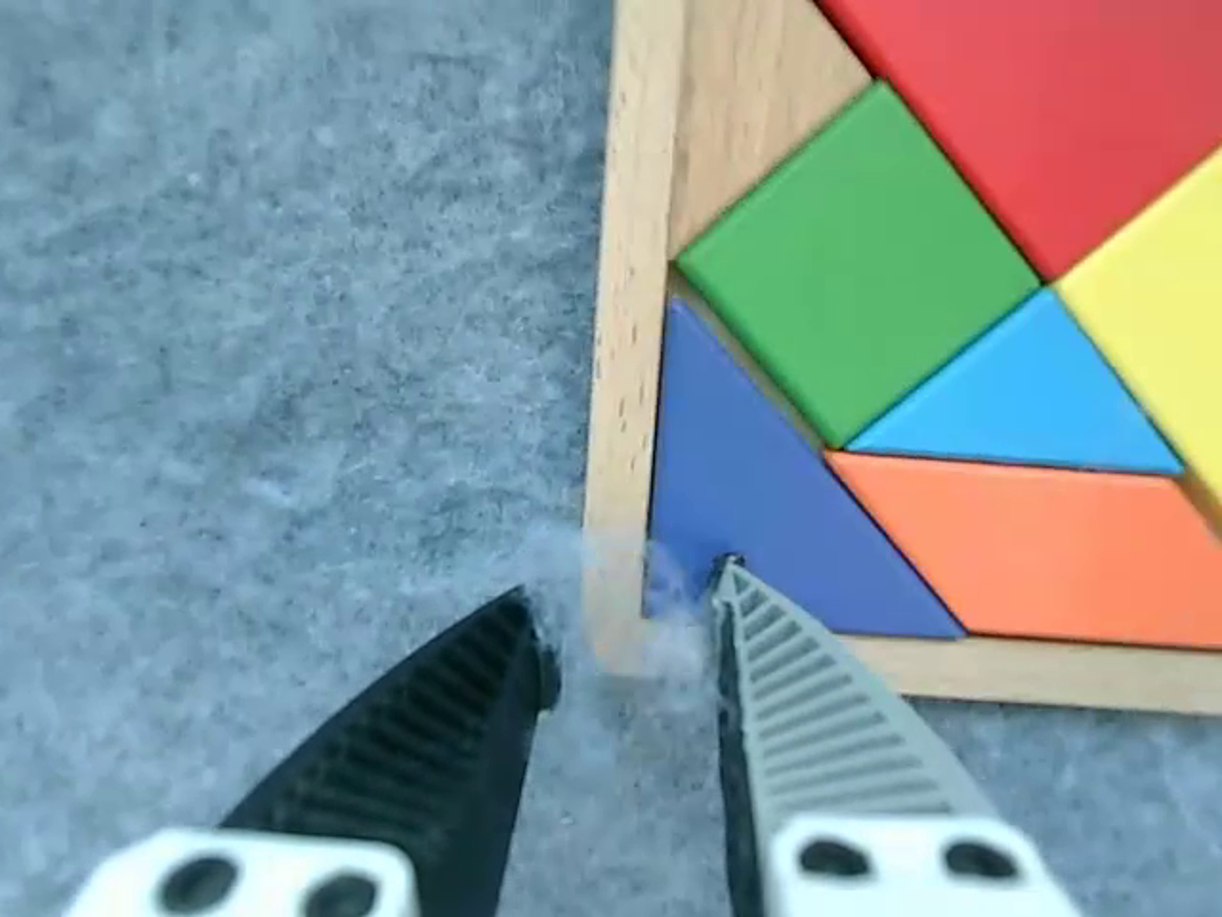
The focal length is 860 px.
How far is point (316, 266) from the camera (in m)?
0.127
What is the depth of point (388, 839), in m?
0.081
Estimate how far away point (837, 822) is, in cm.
7.7
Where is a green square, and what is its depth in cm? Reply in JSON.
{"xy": [860, 260], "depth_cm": 11.5}
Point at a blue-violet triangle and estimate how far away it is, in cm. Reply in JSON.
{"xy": [766, 505], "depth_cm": 12.4}
